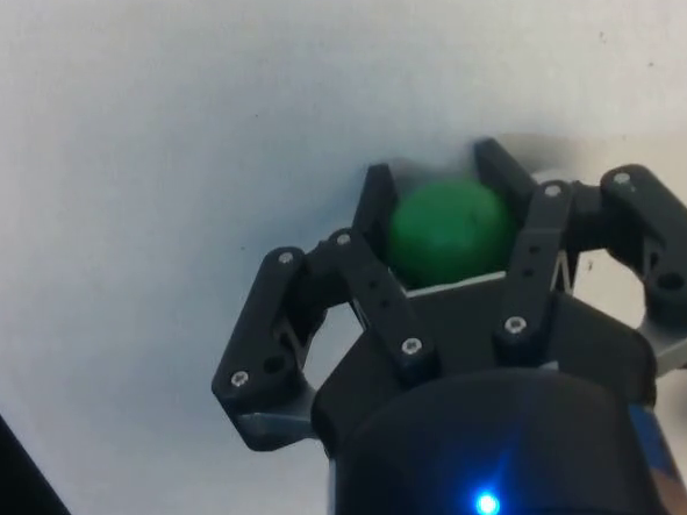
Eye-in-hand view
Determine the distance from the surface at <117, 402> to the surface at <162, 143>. 168 mm
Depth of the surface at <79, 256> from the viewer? 301 mm
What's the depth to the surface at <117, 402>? 369 mm
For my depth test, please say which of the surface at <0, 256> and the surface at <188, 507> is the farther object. the surface at <188, 507>
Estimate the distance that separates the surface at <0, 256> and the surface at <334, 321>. 145 mm
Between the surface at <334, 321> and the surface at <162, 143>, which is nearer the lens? the surface at <162, 143>
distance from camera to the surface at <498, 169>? 229 mm
